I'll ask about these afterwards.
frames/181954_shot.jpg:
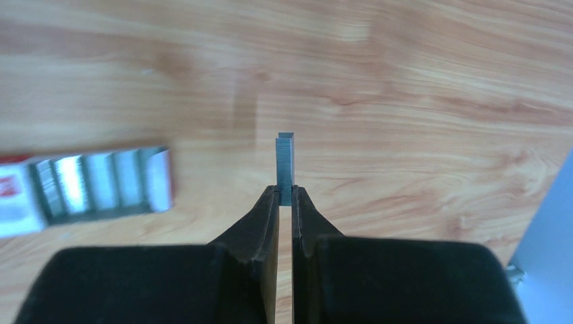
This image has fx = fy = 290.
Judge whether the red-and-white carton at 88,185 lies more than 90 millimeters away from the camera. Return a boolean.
true
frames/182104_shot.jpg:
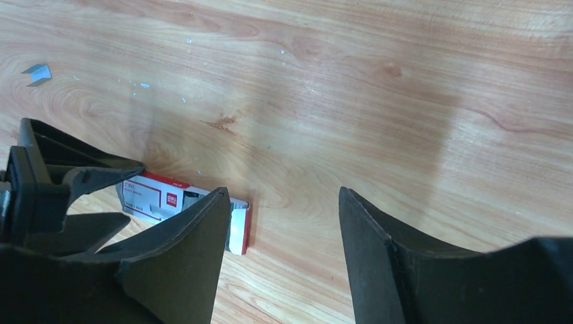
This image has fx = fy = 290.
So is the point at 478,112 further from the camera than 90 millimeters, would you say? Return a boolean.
true
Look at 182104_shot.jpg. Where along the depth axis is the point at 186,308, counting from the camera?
84 millimeters
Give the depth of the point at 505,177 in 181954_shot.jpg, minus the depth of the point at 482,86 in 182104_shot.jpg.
188 millimeters
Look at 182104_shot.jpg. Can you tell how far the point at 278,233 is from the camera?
202 millimeters
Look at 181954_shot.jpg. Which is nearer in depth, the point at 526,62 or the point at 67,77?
the point at 67,77
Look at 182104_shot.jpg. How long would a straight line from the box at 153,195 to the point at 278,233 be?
103 millimeters
